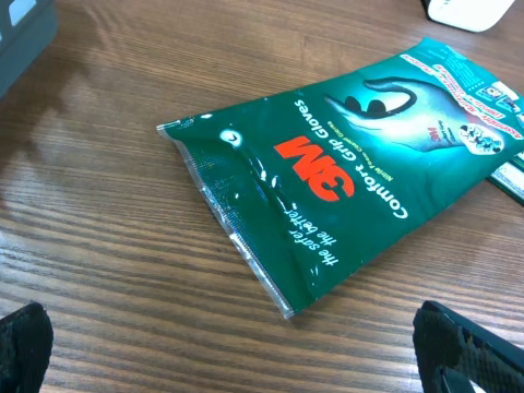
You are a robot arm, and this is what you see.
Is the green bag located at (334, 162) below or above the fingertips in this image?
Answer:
above
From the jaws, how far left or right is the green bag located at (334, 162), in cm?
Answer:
6.6 centimeters right
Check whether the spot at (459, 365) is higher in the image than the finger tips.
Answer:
no
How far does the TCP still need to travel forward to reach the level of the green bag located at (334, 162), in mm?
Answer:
around 149 millimeters
